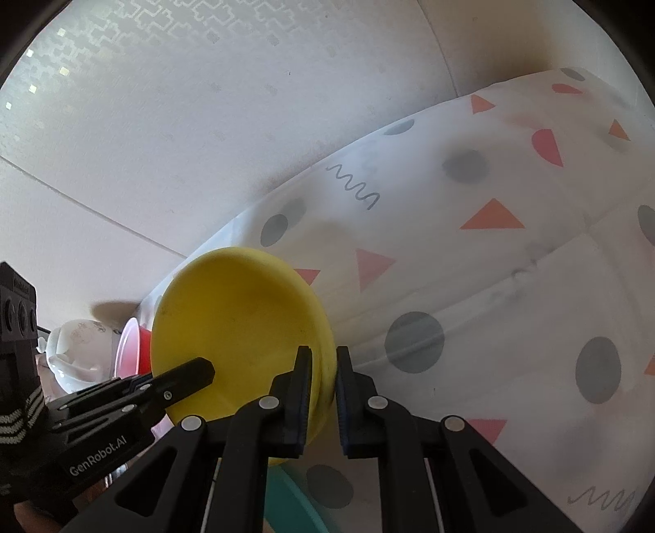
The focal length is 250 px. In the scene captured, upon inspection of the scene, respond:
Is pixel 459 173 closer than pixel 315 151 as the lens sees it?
Yes

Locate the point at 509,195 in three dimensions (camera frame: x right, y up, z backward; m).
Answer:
(0.102, 0.049, -0.104)

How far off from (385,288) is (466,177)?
0.276 feet

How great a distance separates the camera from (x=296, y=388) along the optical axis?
0.09 m

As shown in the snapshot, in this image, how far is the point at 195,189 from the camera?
0.22m

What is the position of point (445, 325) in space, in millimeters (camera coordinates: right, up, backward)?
(57, -19, -106)

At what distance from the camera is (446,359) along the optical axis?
0.331 feet

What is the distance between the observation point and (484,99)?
12.7 cm

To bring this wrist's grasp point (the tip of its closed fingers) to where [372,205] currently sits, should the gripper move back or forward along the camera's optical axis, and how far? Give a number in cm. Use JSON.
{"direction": "forward", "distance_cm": 2.5}

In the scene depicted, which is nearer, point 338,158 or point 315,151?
point 338,158

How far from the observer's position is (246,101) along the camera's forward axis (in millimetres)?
159

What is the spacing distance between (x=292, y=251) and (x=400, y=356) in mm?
106

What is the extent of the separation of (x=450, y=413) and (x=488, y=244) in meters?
0.08

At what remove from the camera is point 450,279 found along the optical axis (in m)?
0.11

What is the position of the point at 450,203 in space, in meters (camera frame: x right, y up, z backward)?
(0.072, 0.045, -0.124)

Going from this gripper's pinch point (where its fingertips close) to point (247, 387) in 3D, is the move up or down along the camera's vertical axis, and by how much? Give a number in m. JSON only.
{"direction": "down", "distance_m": 0.027}

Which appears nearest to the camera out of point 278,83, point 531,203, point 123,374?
point 531,203

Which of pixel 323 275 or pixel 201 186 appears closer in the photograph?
pixel 323 275

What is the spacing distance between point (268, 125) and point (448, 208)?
162 millimetres

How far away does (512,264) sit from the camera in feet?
0.31

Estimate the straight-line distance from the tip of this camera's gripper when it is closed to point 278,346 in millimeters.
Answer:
29

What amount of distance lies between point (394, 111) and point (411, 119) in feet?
0.12

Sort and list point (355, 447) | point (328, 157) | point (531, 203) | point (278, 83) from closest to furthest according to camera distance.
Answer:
point (355, 447), point (531, 203), point (278, 83), point (328, 157)

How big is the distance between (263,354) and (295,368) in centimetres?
5.5

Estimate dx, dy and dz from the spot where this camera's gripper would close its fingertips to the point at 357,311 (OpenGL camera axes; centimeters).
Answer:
(1.8, 2.2, -0.6)

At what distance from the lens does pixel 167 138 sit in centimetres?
16.4

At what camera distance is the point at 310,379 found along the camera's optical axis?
0.09 m
